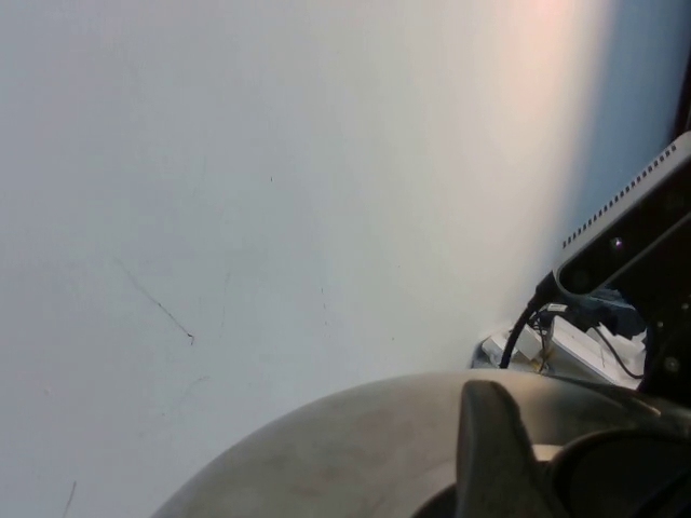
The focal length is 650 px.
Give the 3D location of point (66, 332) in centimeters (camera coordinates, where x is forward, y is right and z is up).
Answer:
(45.7, -19.2, -4.5)

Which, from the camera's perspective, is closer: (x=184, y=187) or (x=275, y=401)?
(x=184, y=187)

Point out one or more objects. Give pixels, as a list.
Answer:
- dome (356, 442)

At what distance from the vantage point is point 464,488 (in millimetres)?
77

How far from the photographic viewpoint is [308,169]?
0.60 metres

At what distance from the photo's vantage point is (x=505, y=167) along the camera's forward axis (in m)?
0.89

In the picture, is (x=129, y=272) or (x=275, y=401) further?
(x=275, y=401)

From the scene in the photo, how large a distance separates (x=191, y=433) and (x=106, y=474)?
3.48 inches

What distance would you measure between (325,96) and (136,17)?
197 mm

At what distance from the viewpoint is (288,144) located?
0.57 metres

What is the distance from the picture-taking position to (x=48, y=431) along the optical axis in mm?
472

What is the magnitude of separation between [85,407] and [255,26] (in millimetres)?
317

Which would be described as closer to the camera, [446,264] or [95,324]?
[95,324]

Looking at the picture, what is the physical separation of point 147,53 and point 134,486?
1.179ft

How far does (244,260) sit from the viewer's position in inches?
22.92

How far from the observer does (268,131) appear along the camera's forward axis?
21.59 inches

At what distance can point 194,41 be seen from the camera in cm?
46.8

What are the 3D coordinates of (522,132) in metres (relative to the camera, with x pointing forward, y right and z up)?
(0.888, 0.244, 0.184)
